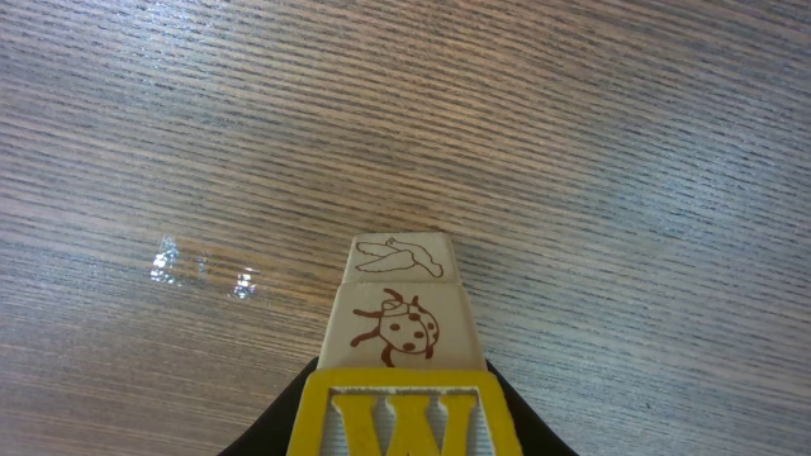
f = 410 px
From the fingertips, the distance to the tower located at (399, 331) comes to 0.9in.
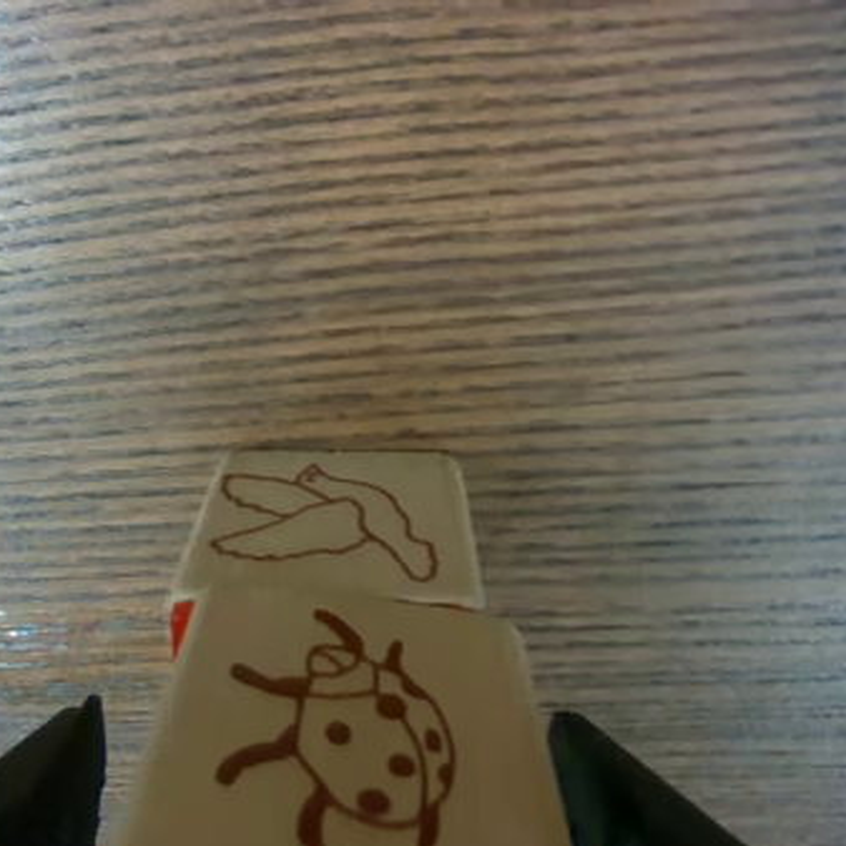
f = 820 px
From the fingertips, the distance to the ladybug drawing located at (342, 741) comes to 1.5in.
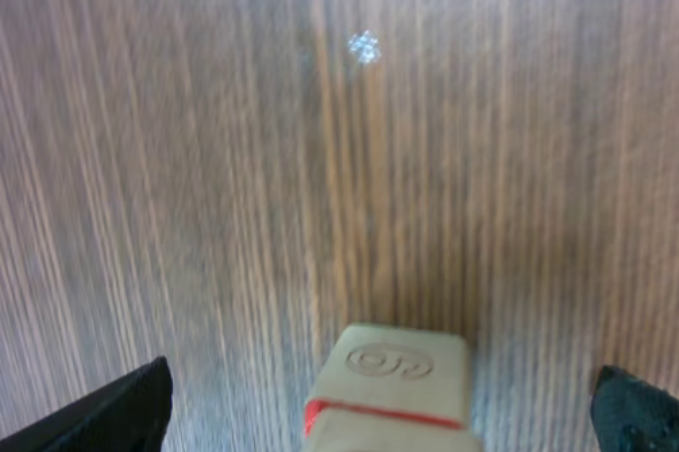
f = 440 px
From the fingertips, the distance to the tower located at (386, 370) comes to 0.3in.
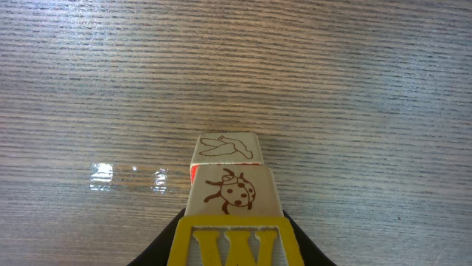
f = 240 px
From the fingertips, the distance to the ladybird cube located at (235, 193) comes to 0.9in.
